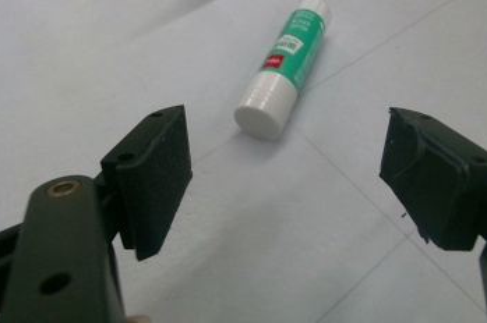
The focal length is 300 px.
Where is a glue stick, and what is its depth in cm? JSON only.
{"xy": [261, 114], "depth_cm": 14.6}
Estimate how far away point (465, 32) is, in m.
0.201
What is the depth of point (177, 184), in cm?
10.1
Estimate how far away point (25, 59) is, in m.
0.200
